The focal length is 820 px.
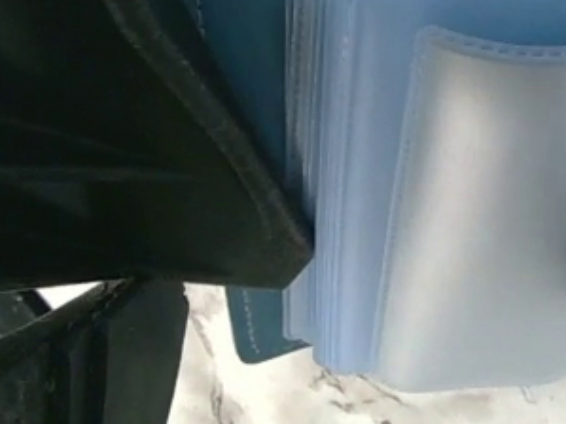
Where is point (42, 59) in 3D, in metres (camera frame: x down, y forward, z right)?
(-0.018, 0.099, -0.027)

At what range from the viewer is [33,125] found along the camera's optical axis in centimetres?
10.7

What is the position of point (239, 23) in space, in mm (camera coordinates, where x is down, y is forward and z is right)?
(-25, 110, -5)

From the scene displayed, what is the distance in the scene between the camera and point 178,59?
0.098 meters

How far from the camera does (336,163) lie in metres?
0.124

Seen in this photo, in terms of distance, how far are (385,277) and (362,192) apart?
0.071 feet

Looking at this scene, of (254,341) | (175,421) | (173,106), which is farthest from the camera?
(175,421)

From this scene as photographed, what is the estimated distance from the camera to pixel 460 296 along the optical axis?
14.1 centimetres

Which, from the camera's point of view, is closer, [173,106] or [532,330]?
[173,106]

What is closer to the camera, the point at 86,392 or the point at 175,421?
the point at 86,392

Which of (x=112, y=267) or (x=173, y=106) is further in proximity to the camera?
(x=112, y=267)

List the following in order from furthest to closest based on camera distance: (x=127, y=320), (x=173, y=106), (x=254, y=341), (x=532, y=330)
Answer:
(x=254, y=341) > (x=532, y=330) > (x=127, y=320) > (x=173, y=106)

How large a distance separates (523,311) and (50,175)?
84 mm

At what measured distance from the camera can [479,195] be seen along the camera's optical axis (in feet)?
0.401

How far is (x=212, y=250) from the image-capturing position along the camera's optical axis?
136mm

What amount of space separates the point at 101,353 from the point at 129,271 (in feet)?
0.060

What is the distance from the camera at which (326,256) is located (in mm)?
142

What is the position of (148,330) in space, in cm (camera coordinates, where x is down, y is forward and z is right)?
(1.9, 13.7, -2.1)

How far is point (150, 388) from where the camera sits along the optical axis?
0.137 m

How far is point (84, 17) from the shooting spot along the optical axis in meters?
0.095

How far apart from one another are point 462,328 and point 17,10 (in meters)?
0.093

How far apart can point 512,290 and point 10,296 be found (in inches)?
9.79
